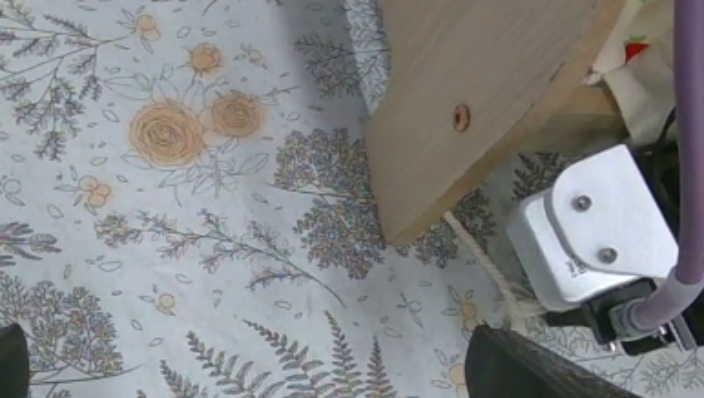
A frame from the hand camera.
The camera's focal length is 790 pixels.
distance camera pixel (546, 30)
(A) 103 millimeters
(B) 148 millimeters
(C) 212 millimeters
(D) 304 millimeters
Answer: D
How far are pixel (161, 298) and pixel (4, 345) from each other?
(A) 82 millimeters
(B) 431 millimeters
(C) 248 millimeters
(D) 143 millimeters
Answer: C
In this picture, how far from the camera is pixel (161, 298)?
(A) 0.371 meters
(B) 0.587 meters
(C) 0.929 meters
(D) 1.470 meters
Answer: A
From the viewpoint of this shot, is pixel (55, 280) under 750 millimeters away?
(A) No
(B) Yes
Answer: B
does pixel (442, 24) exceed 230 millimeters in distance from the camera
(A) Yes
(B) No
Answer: A
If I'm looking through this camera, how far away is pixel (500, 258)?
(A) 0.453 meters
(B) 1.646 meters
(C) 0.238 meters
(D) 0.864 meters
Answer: A
